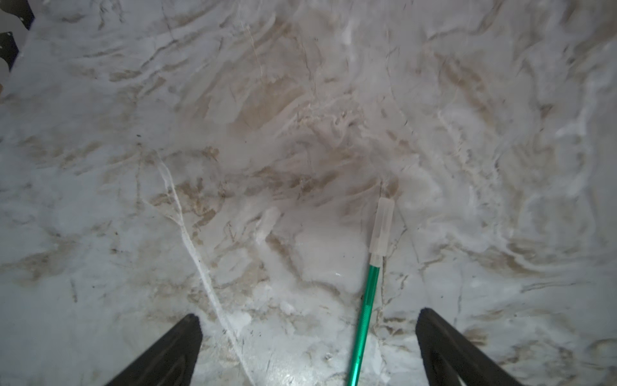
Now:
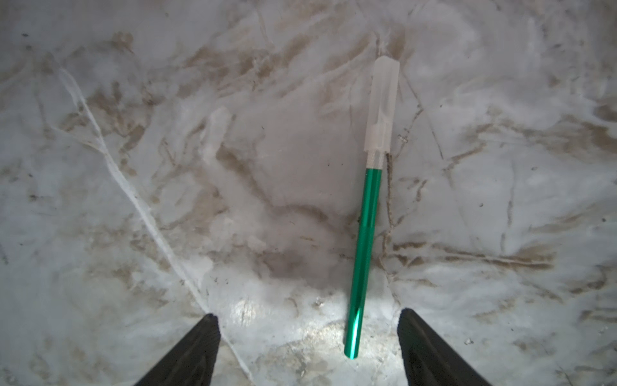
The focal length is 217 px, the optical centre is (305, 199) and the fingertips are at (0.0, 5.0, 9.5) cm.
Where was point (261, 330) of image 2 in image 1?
[281, 376]
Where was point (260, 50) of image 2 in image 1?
[306, 175]
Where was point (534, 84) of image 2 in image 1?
[473, 224]
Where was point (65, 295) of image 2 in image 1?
[122, 334]
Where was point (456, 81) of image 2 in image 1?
[428, 214]
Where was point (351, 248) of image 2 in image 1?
[354, 317]
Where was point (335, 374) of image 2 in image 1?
out of view
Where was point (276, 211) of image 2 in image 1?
[304, 284]
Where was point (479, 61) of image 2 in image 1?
[441, 205]
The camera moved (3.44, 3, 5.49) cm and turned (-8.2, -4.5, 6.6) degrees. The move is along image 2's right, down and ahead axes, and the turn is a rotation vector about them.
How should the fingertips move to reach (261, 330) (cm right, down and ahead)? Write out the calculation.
Same point in image 1: (281, 376)
Lens distortion: small
Without the rotation = (281, 376) rotated by (8.2, 4.5, -6.6) degrees = (316, 330)
Shift in x = 316 - 261 = 55 px
Pixels from centre = 316 - 305 = 11 px
Depth = (focal length × move right - pixels from centre × move ahead) / shift = (217 × 3.44 - 11 × 5.49) / 55 = (746.48 - 60.39) / 55 = 686.09 / 55 = 12.5 cm
Right of the camera ≈ -2.5 cm
Down from the camera ≈ 7.0 cm
From the fingertips = (right, down, depth) - fingertips = (-2.5, 7.0, 12.5) - (0.0, 5.0, 9.5) = (-2.5, 2.0, 3.0) cm
Between the fingers? no
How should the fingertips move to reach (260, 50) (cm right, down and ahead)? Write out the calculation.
Same point in image 1: (306, 175)
Lens distortion: small, but non-square pixels can throw off triangulation
Depth by eye ≈ 11.6 cm
Right of the camera ≈ -2.4 cm
Down from the camera ≈ -7.5 cm
From the fingertips = (right, down, depth) - fingertips = (-2.4, -7.5, 11.6) - (0.0, 5.0, 9.5) = (-2.4, -12.5, 2.1) cm
Between the fingers? no
